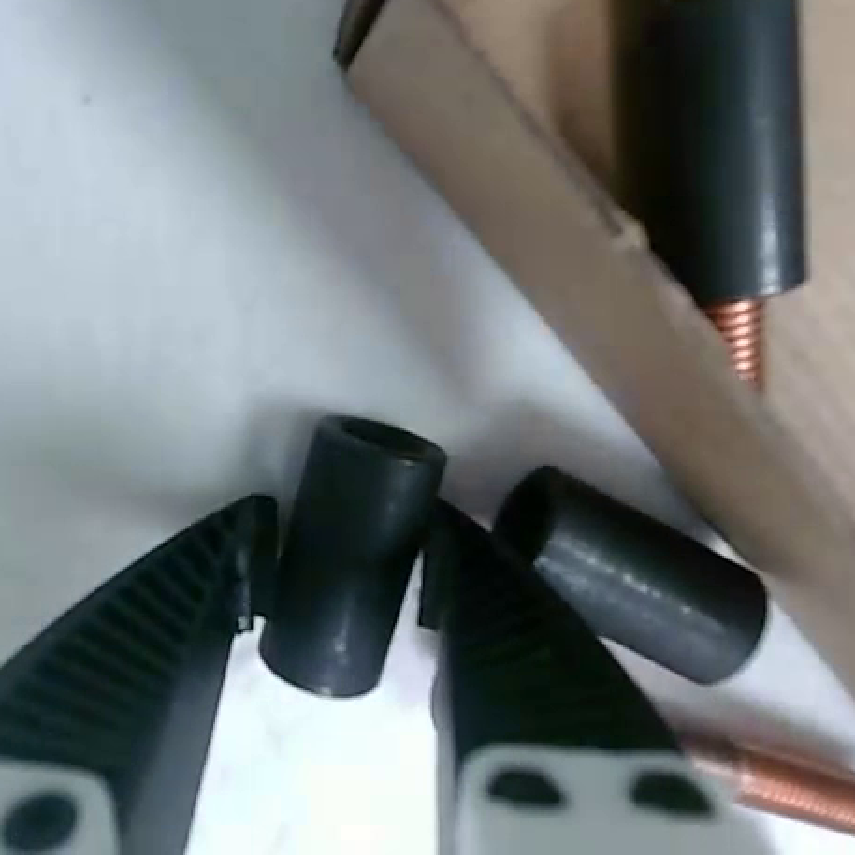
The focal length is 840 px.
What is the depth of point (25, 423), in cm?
13.8
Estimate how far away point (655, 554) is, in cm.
13.2
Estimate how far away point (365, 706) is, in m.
0.152
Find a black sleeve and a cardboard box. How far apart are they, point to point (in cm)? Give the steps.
Black sleeve: at (358, 500), depth: about 12.1 cm
Cardboard box: at (536, 165), depth: about 10.5 cm
Gap in the image plane: about 4.9 cm
Depth gap = 12.1 - 10.5 = 1.6 cm
Straight-line distance = sqrt(gap in the image plane^2 + depth gap^2) = sqrt(4.9^2 + 1.6^2) = 5.2 cm
